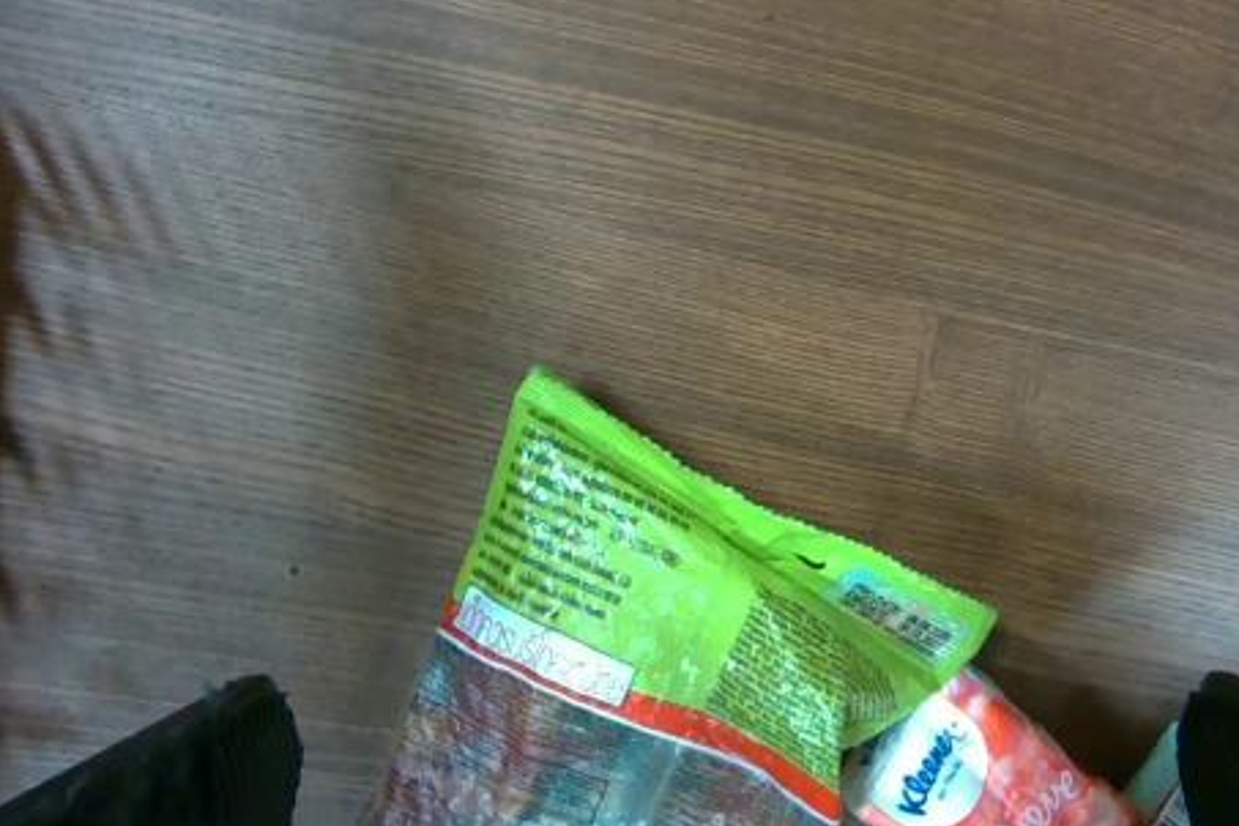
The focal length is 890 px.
Measure the width of the white label at <925, 780> from the image. [cm] Round it.
3 cm
